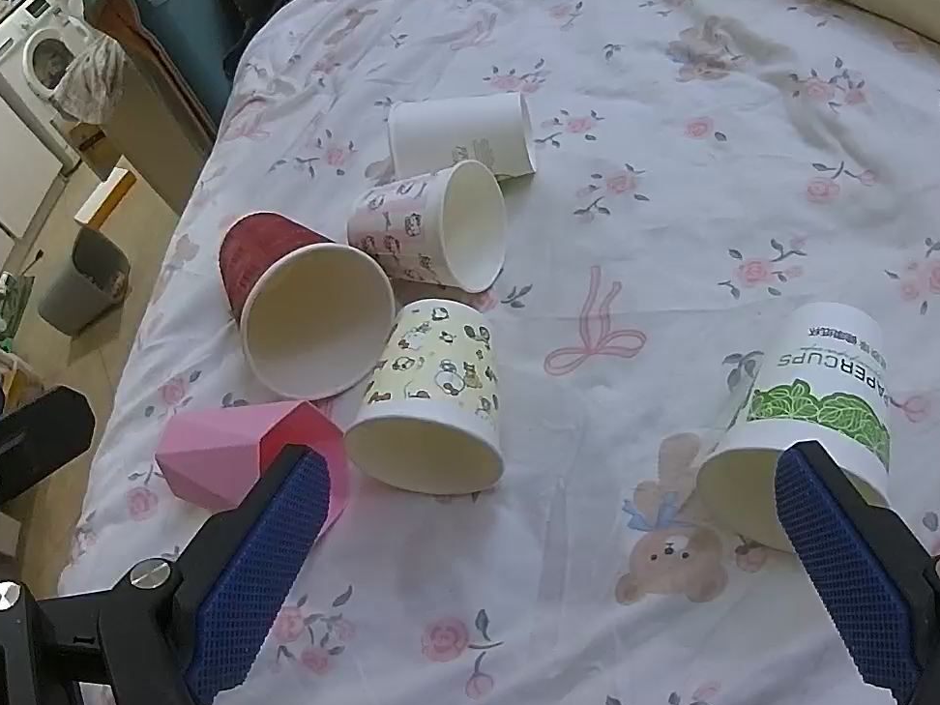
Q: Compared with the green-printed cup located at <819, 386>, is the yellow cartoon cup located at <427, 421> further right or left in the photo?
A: left
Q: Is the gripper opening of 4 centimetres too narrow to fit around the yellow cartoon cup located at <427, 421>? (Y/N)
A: Y
